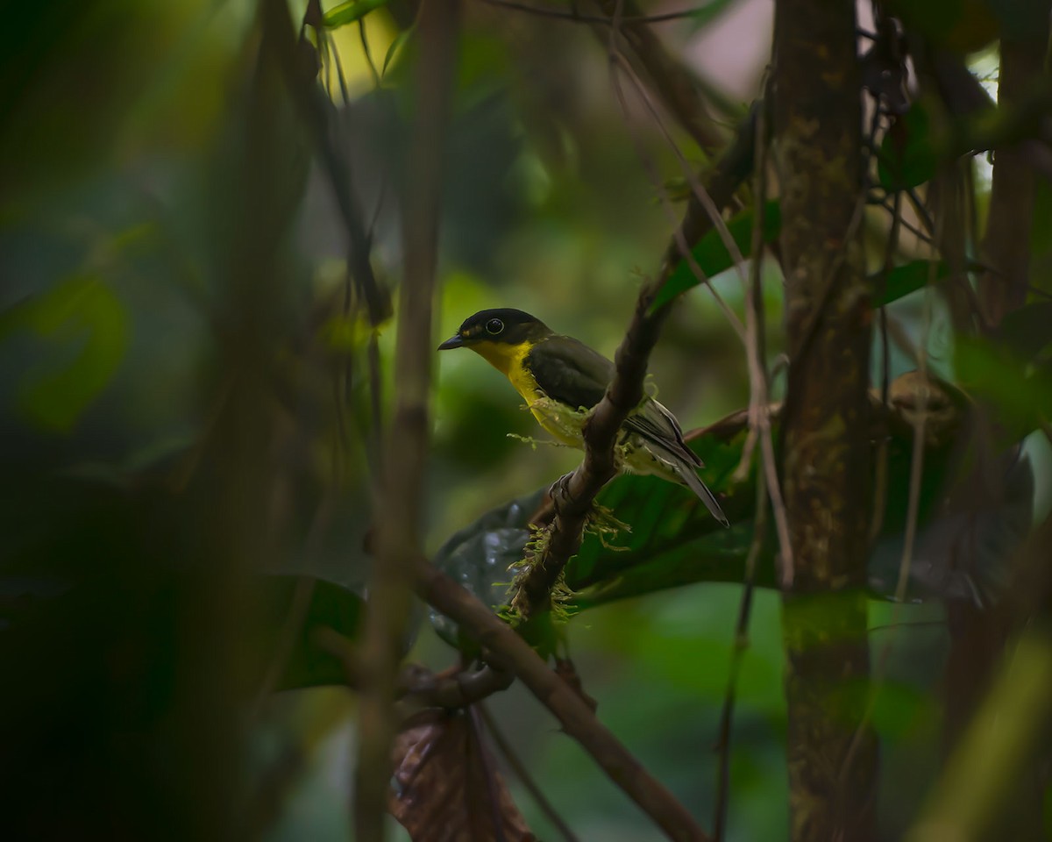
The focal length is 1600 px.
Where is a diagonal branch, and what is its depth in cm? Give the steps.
Location: (625, 386)
Endpoints: (524, 617), (751, 112)
Apparent size = √((751 - 524)² + (617 - 112)²) = 554 px
True size ≈ 21.2 cm
Depth = focal length × true size / apparent size = 1600 × 21.2 / 554 = 61.2 cm
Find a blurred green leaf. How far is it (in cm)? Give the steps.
Location: (668, 526)
Endpoints: (445, 568), (941, 475)
Apparent size = √((941 - 445)² + (568 - 475)²) = 505 px
True size ≈ 23.3 cm
Depth = focal length × true size / apparent size = 1600 × 23.3 / 505 = 73.8 cm
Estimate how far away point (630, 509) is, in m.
0.74
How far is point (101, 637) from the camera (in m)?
0.51
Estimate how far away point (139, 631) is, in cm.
52.0
